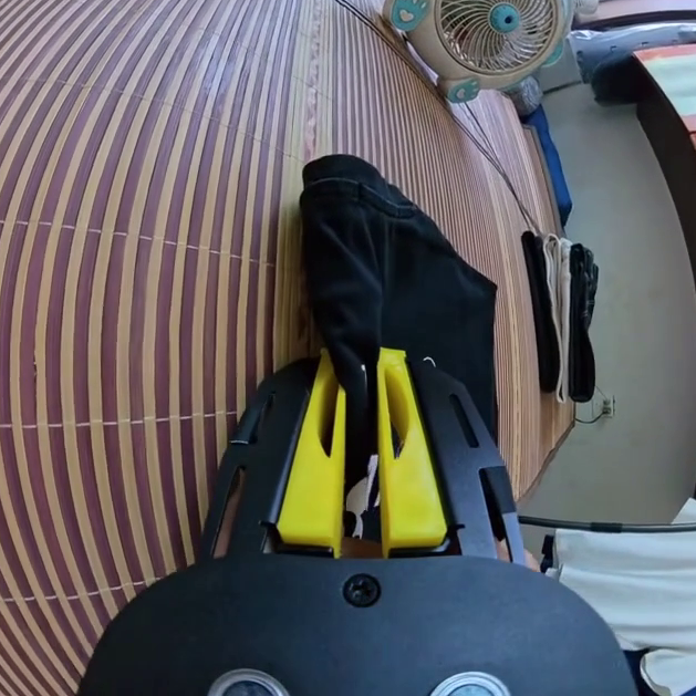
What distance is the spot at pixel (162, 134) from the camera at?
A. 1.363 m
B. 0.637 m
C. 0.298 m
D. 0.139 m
D
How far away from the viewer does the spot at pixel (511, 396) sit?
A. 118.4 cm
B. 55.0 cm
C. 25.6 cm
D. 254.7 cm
B
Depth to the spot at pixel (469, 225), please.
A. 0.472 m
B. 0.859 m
A
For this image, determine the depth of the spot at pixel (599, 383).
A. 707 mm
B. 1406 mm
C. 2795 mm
B
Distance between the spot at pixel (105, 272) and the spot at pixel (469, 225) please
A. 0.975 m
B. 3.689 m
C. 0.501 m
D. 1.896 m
C
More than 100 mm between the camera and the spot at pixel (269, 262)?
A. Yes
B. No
A
